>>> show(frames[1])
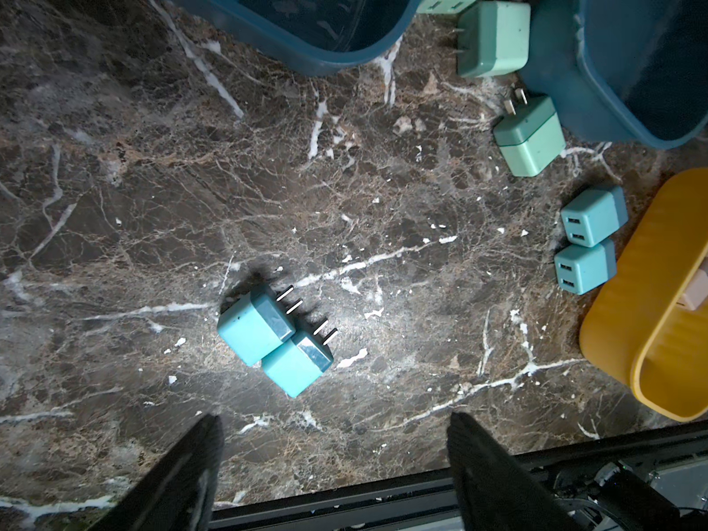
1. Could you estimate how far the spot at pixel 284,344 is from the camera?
The spot at pixel 284,344 sits about 22.5 cm away.
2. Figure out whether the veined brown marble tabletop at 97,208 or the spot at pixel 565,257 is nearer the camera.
Should be the veined brown marble tabletop at 97,208.
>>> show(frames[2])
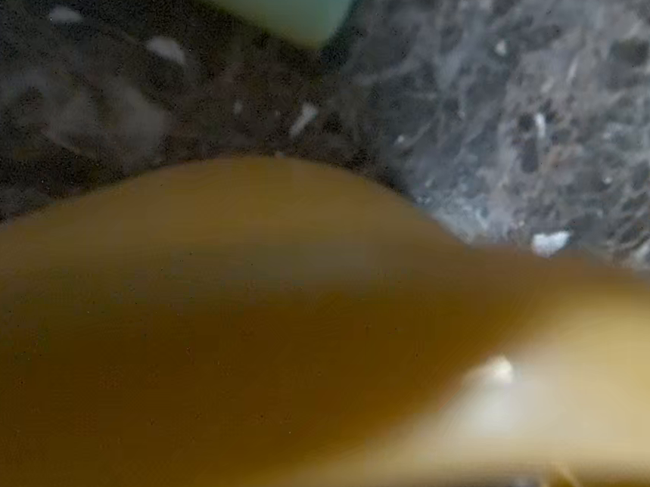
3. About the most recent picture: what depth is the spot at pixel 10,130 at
About 7.0 cm from the camera.
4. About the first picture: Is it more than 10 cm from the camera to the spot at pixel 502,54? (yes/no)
Yes
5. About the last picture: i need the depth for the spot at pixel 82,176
Its depth is about 7.3 cm.
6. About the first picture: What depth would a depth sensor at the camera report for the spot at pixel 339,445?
29.5 cm.
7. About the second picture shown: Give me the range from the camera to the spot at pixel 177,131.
7.3 cm from the camera.
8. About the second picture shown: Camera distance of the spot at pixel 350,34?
7.2 cm or so.
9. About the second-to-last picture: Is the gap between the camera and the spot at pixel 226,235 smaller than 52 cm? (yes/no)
Yes
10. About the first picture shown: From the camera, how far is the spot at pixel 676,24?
Estimated at 29.9 cm.
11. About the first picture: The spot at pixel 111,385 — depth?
I'd say 21.3 cm.
